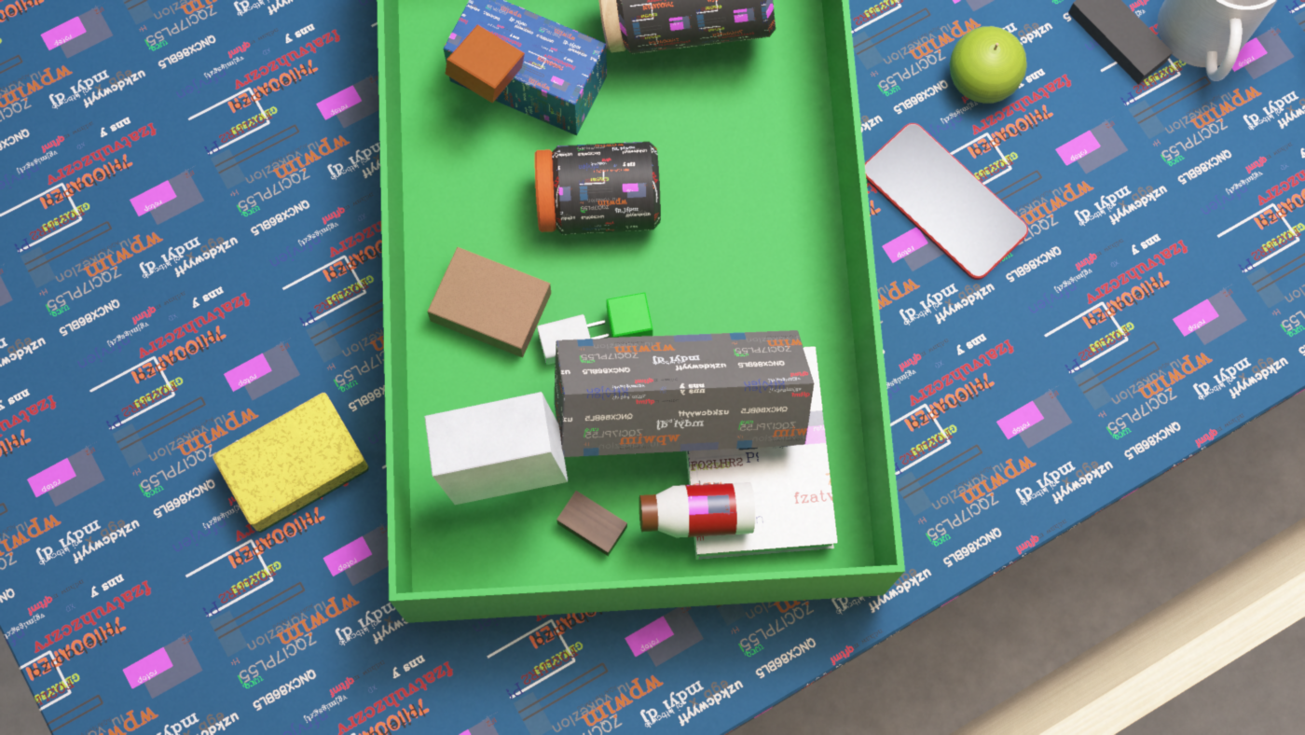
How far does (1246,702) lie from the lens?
2.240 meters

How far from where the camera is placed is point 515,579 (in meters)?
1.523

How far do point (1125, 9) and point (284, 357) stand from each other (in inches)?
32.30

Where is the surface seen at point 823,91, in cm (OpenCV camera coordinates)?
(15.5, -25.0, 165.1)

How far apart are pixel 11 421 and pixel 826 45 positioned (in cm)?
79.3

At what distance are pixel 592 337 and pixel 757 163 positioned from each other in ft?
0.720

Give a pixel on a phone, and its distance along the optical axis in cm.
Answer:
[945, 201], 161.7 cm

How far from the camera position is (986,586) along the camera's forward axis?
2.274 meters

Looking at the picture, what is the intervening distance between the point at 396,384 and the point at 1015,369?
1.757 feet

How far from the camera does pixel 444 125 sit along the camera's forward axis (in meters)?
1.636

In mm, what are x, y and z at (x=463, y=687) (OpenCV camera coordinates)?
(-156, 265, 1500)

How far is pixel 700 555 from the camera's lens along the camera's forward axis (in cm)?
152.4

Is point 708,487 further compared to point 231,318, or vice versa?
point 231,318

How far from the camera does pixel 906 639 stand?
225.5 cm

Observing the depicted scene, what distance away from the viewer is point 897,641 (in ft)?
7.394

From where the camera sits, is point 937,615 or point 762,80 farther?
point 937,615

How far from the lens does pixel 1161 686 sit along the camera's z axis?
3.217ft

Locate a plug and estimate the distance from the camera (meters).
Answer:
(564, 331), 1.558 meters

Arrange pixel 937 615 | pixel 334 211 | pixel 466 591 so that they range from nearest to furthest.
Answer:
pixel 466 591, pixel 334 211, pixel 937 615
